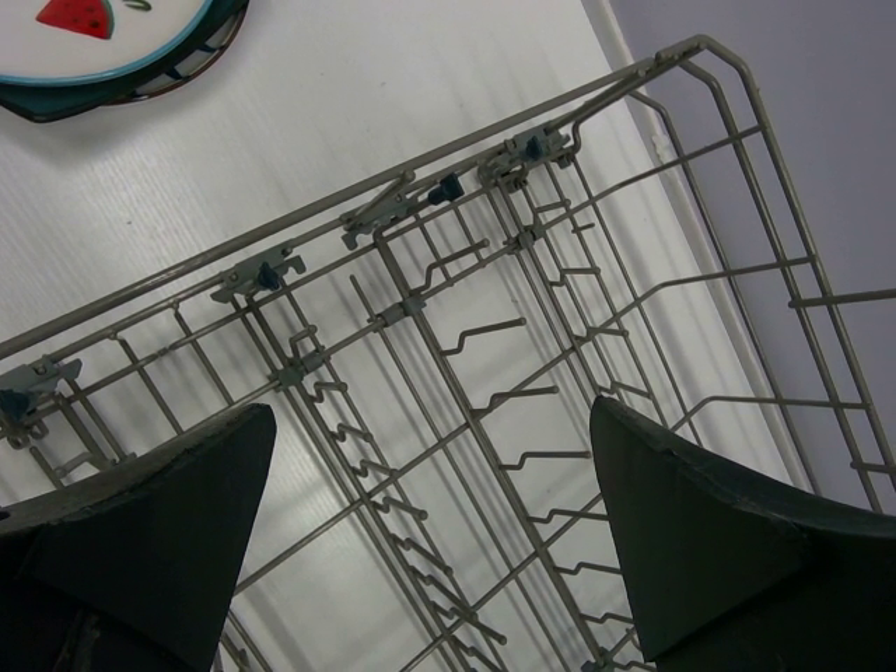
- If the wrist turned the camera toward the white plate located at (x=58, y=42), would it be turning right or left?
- Left
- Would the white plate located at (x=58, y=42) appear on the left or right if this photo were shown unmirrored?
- Left
